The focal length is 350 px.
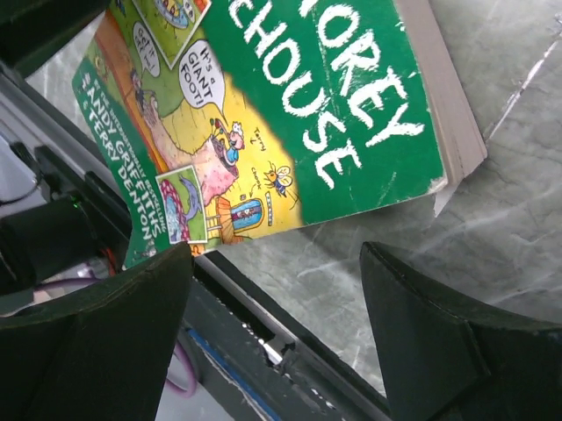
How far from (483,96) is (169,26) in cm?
12.2

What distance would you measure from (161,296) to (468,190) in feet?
0.356

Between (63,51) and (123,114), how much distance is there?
126 mm

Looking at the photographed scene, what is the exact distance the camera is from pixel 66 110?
11.51 inches

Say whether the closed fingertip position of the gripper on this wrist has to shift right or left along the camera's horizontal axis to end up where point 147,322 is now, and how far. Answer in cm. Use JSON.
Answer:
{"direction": "left", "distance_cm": 3.7}

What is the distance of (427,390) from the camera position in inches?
3.06

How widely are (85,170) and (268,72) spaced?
26.6 cm

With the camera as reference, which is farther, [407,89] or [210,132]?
[210,132]

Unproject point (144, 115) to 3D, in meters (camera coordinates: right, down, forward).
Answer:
(-0.073, -0.047, 0.174)

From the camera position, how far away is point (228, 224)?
155 millimetres

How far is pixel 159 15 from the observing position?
0.143m

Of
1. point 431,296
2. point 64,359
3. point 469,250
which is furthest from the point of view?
point 469,250

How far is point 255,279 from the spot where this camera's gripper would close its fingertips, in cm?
6.7

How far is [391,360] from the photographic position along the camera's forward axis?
0.105 metres

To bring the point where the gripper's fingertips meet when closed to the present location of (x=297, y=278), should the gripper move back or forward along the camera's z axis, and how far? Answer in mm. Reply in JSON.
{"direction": "forward", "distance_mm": 36}

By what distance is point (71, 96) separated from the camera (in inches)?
10.88

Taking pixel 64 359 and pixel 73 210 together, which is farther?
pixel 73 210

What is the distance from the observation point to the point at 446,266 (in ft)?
0.427

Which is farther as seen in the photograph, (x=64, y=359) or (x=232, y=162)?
(x=232, y=162)

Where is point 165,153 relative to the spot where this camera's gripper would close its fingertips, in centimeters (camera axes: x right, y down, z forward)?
(-5.6, -4.6, 2.3)

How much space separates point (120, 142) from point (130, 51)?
2.16 inches

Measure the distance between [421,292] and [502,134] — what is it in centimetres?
5.6

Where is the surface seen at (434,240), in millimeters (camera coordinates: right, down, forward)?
(55, 12, 130)

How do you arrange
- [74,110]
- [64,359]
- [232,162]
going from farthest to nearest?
[74,110] → [232,162] → [64,359]

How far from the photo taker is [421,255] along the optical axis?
13.5 centimetres

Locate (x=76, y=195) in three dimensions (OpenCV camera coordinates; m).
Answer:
(-0.191, -0.012, 0.309)

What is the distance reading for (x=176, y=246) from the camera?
0.438 feet
